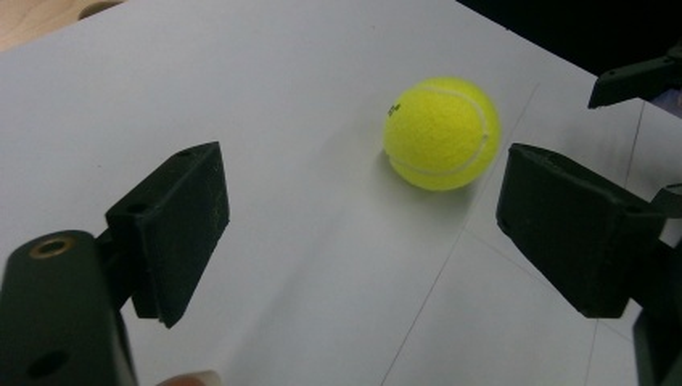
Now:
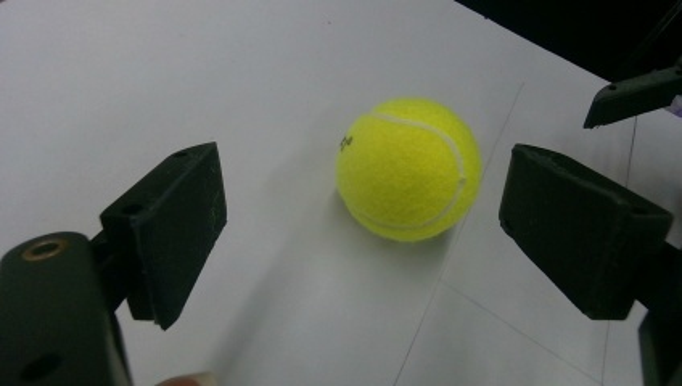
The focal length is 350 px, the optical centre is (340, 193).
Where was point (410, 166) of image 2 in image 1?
[446, 122]
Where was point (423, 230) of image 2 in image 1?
[453, 176]
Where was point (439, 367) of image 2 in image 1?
[462, 290]
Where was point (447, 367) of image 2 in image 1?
[469, 291]
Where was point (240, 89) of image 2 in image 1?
[303, 74]
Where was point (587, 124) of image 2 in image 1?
[591, 105]
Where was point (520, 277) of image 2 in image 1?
hidden
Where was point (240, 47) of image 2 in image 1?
[302, 42]
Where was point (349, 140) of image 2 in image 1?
[397, 107]
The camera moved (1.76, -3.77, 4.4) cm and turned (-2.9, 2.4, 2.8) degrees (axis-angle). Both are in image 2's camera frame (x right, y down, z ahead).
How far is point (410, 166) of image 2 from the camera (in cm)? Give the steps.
In image 1: (446, 122)
Lens distortion: small
Without the rotation = (446, 122) rotated by (2.9, -2.4, -2.8) degrees = (427, 100)
Shift in y = 100 - 166 = -66 px
Pixels from centre = 100 - 193 = -93 px
Depth = (focal length * move down - pixels from centre * move ahead) / shift = (350 * (-3.77) - (-93) * 4.4) / (-66) = (-1319.5 - (-409.2)) / (-66) = -910.3 / (-66) = 13.8 cm
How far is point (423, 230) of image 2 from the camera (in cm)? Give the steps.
In image 1: (453, 176)
Lens distortion: small
Without the rotation = (453, 176) rotated by (2.9, -2.4, -2.8) degrees = (436, 153)
Shift in y = 153 - 230 = -77 px
Pixels from centre = 153 - 193 = -40 px
Depth = (focal length * move down - pixels from centre * move ahead) / shift = (350 * (-3.77) - (-40) * 4.4) / (-77) = (-1319.5 - (-176)) / (-77) = -1143.5 / (-77) = 14.9 cm
